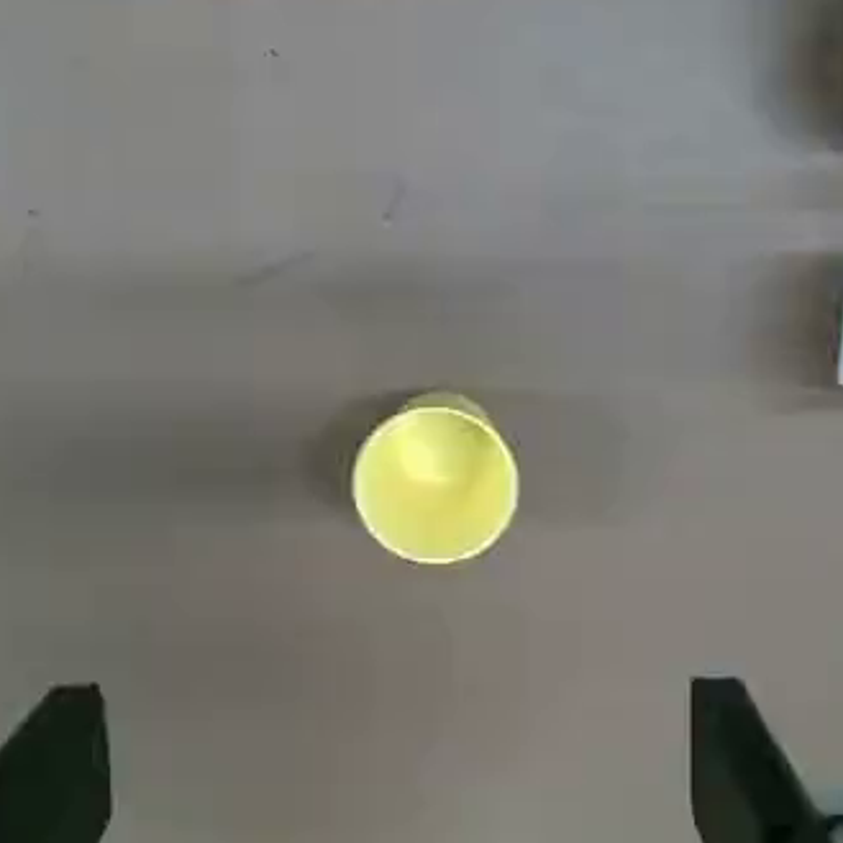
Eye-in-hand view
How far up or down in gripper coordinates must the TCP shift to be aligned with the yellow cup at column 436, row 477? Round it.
5 cm down.

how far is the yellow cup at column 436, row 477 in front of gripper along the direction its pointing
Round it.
32 cm forward.

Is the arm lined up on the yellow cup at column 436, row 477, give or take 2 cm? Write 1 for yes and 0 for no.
0

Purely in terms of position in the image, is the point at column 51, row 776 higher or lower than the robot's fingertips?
Lower.

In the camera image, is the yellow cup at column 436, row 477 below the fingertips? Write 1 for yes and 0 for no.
0.

